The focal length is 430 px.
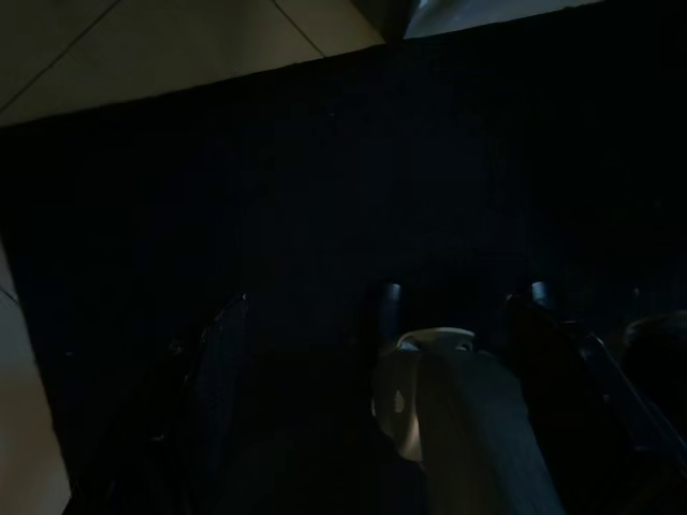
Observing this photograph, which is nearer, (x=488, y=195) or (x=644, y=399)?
(x=644, y=399)

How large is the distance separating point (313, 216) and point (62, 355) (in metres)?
0.405

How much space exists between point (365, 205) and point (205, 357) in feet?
1.753

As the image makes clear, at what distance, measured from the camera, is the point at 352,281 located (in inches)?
23.89

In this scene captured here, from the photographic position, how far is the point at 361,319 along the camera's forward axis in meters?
0.617

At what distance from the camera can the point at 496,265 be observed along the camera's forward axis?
2.009 ft

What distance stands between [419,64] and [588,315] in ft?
1.465

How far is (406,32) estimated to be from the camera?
0.591 meters

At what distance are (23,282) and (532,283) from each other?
2.379 ft

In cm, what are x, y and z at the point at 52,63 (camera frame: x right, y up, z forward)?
(-39.7, 27.0, 57.2)

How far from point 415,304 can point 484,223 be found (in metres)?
0.152

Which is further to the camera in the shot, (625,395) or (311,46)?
(311,46)

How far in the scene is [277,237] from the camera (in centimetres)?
60.0

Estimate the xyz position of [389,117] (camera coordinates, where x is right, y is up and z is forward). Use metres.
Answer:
(0.064, 0.202, 0.595)

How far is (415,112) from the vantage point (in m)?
0.595

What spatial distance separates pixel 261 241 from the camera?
1.968 ft

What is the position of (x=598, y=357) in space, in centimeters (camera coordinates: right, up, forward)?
(4.4, -1.7, 7.3)

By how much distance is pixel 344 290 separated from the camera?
608 millimetres

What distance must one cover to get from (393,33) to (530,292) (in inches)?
16.45

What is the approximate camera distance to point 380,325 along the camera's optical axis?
619mm

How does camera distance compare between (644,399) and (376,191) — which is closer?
(644,399)
